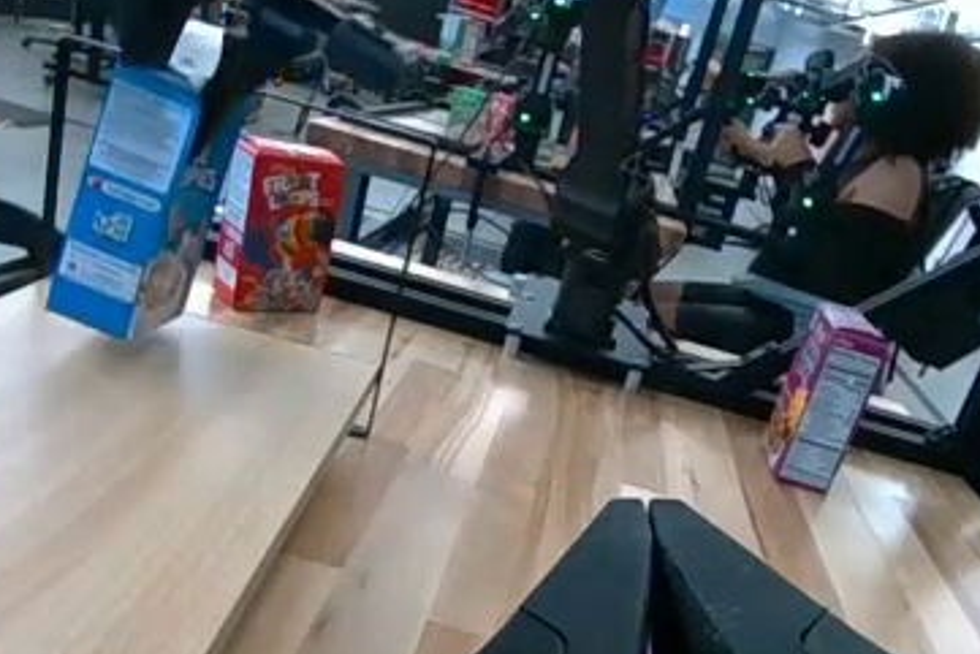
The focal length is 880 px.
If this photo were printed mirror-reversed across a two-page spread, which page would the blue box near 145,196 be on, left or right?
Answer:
Right.
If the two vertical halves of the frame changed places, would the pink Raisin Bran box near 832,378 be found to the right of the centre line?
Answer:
No.
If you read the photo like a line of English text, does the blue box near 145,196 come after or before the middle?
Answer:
Before.
